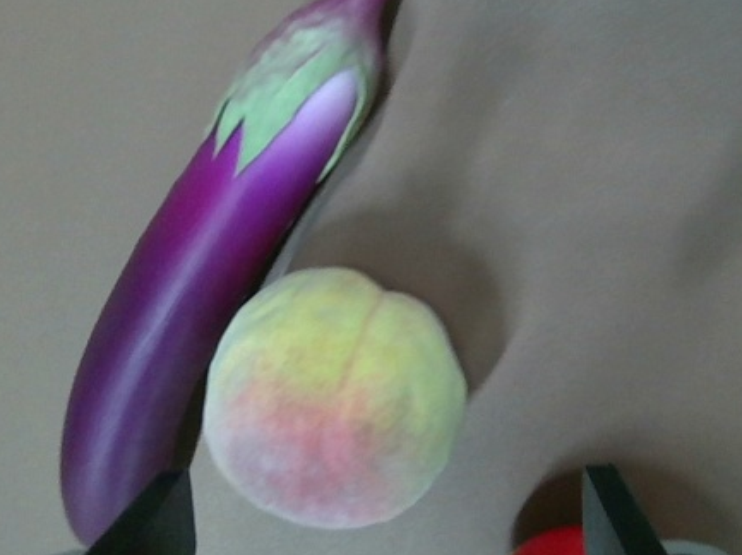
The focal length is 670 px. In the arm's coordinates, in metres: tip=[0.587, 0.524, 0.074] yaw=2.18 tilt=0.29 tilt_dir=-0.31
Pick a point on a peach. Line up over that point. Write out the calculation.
Peach: at (336, 389)
Where the gripper would land: (409, 439)
Gap right in the image ≈ -0.019 m
Gap up in the image ≈ 0.015 m
Image right, in the arm's axes = (cos(yaw), sin(yaw)) = (cos(2.18), sin(2.18)) = (-0.572, 0.820)
Image up, in the arm's axes = (-sin(yaw), cos(yaw)) = (-0.820, -0.572)
Move = gap right × image right + gap up × image up = -0.019 × (-0.572, 0.820) + 0.015 × (-0.820, -0.572) = (-0.001, -0.024) m
New position = tip + move = (0.587, 0.524) + (-0.001, -0.024) = (0.586, 0.500) m
Distance to move = √((-0.001)² + (-0.024)²) = 0.024 m
Lined up before moving (within 0.02 m)? 0.024 ≥ 0.02, so no
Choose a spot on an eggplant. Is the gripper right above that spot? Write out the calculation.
Eggplant: at (295, 108)
Where the gripper would land: (409, 439)
Gap right in the image ≈ -0.037 m
Gap up in the image ≈ 0.087 m
Image right, in the arm's axes = (cos(yaw), sin(yaw)) = (cos(2.18), sin(2.18)) = (-0.572, 0.820)
Image up, in the arm's axes = (-sin(yaw), cos(yaw)) = (-0.820, -0.572)
Move = gap right × image right + gap up × image up = -0.037 × (-0.572, 0.820) + 0.087 × (-0.820, -0.572) = (-0.050, -0.080) m
New position = tip + move = (0.587, 0.524) + (-0.050, -0.080) = (0.537, 0.444) m
Distance to move = √((-0.050)² + (-0.080)²) = 0.094 m
Lined up (within 0.02 m)? 0.094 ≥ 0.02, so no
